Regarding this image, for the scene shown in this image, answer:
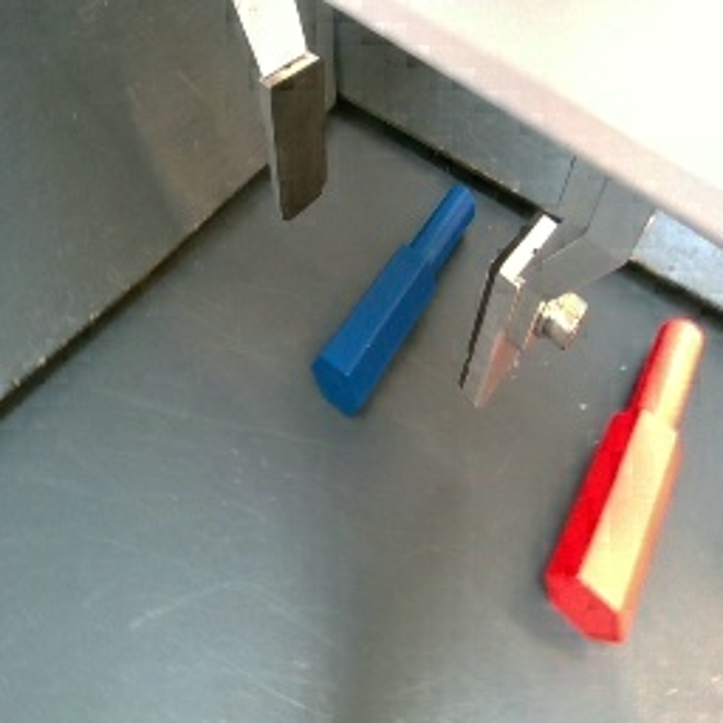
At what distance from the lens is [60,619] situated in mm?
132

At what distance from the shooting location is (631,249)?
0.293 feet

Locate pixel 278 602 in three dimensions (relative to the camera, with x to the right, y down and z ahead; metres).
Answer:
(-0.023, 0.055, 0.136)

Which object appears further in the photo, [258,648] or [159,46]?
[159,46]

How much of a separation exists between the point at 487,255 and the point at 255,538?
0.460 feet

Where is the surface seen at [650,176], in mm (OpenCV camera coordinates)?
(42, -20, 62)

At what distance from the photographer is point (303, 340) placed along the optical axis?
18.3cm

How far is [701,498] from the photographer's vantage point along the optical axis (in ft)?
0.504

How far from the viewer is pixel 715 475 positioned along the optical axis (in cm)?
15.8

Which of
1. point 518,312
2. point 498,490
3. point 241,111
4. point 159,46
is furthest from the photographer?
point 241,111

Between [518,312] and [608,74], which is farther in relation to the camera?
[518,312]

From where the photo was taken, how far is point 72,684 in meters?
0.124

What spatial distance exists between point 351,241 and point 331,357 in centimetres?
7.1

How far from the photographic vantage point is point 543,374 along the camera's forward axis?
17.7 centimetres

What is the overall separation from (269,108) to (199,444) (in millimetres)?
91

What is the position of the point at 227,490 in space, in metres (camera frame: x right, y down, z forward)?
(-0.043, 0.032, 0.152)

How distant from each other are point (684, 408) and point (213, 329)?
190 millimetres

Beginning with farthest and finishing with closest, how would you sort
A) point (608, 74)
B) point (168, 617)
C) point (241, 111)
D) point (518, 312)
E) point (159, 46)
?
point (241, 111) > point (159, 46) > point (168, 617) > point (518, 312) > point (608, 74)

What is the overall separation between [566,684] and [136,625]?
0.417 ft

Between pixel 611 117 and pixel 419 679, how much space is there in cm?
11.6

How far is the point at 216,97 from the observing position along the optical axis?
0.208 metres

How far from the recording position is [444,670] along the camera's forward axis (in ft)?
0.419

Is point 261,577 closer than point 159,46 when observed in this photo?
Yes
